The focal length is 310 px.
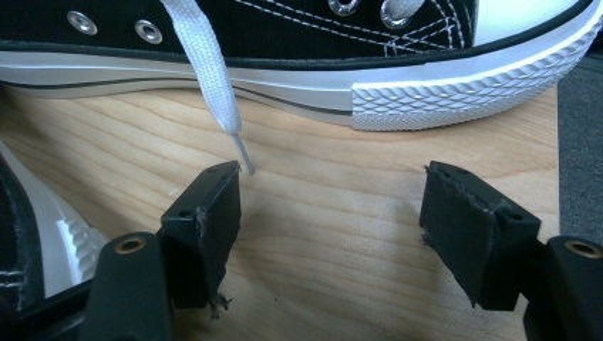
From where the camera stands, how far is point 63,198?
11.9 centimetres

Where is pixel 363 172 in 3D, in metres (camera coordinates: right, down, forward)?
(0.023, 0.001, 0.116)

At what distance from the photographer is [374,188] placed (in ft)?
0.37

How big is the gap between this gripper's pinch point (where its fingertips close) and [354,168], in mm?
14

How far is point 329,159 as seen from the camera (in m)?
0.12

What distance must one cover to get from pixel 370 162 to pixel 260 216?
4.6 centimetres

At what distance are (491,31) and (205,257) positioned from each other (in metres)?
0.10

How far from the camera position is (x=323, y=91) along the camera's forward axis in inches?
4.10

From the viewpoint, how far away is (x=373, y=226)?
0.347 feet

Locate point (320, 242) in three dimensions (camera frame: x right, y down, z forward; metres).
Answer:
(0.007, 0.024, 0.105)

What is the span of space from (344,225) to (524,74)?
0.237 feet

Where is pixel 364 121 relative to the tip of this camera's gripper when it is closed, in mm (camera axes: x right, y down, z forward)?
(15, -25, 2)

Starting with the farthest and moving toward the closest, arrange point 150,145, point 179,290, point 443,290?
1. point 150,145
2. point 443,290
3. point 179,290

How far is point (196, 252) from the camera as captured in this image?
6.5 centimetres

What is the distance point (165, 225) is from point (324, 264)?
56 millimetres

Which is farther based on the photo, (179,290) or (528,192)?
(528,192)

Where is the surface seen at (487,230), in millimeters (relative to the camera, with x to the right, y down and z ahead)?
(38, 12, 63)

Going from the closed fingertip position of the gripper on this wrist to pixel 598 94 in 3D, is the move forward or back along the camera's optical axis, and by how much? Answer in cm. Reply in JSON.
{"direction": "forward", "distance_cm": 47.6}

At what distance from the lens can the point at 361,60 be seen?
0.10 m

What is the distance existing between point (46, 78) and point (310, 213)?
0.12 meters

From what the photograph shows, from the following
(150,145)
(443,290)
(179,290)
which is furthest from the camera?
(150,145)

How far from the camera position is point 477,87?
0.09 metres

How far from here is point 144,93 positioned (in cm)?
13.9

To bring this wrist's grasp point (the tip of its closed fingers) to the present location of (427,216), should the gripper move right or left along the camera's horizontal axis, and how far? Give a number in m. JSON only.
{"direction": "right", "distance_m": 0.027}

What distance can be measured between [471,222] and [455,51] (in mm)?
51

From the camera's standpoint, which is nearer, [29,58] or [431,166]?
[431,166]

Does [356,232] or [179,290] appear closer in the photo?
[179,290]
